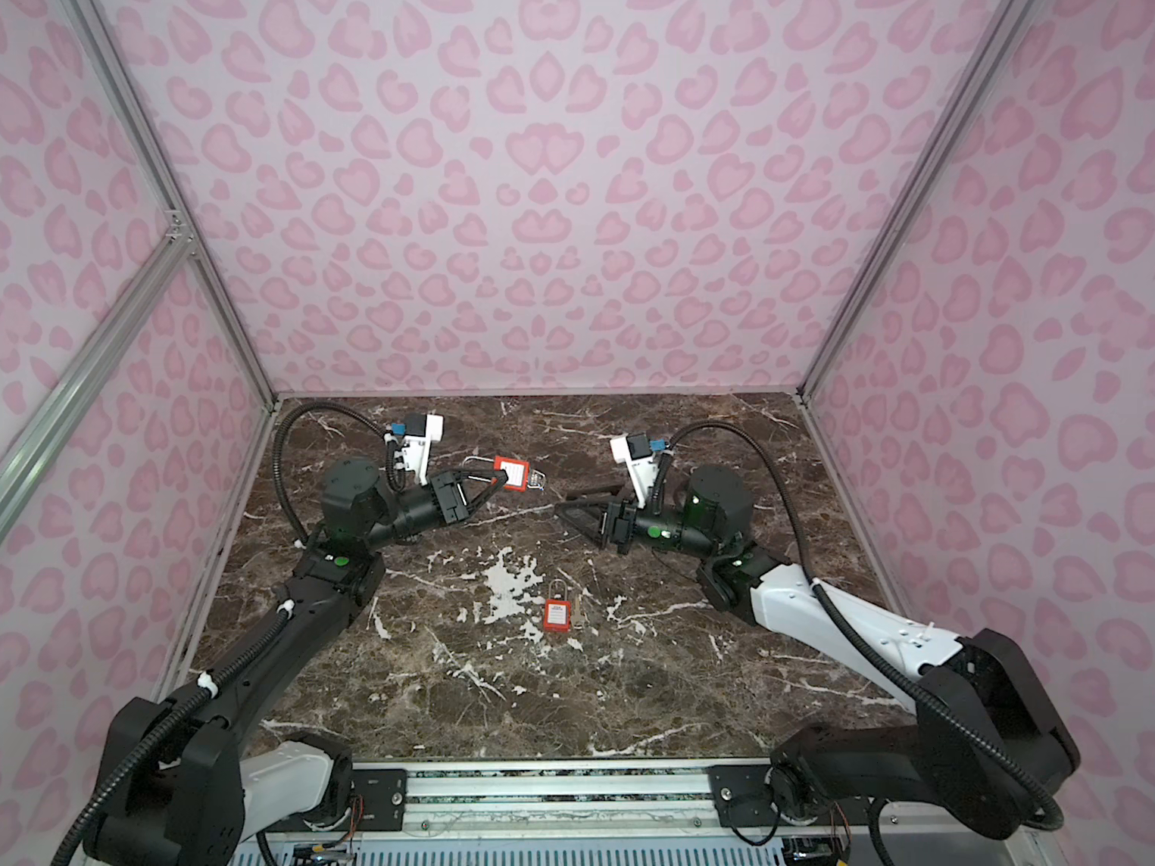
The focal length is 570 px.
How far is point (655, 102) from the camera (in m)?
0.842
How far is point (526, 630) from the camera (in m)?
0.899
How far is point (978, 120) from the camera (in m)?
0.815
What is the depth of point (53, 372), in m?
0.708
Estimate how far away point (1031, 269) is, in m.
0.743
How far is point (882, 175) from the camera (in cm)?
91.1
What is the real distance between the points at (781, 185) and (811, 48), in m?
0.193
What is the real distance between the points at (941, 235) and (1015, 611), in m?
0.573
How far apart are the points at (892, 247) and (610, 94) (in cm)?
55.5
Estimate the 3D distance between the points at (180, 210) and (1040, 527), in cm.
133.1
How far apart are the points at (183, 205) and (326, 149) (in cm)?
25.4
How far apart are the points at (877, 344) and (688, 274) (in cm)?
37.5
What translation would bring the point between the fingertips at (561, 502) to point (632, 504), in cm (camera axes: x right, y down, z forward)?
7.9, -0.5, -7.1
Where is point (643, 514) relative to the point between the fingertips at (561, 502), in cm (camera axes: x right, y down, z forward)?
9.5, 0.9, -5.8
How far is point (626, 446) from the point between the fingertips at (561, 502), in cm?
12.1
